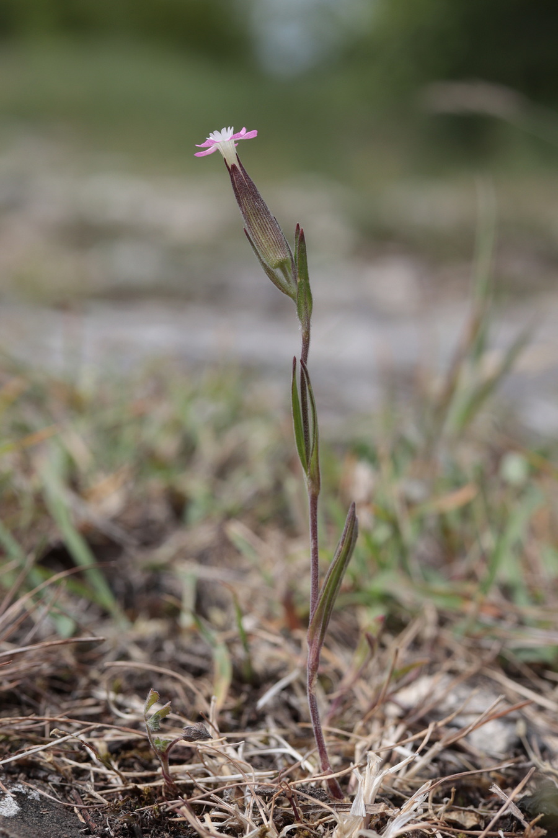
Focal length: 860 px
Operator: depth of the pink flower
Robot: About 13.0 centimetres.
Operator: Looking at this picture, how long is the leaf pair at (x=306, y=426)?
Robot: About 2.1 centimetres.
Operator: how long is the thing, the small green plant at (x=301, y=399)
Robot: About 10.4 centimetres.
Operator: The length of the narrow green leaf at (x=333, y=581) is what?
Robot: About 2.3 centimetres.
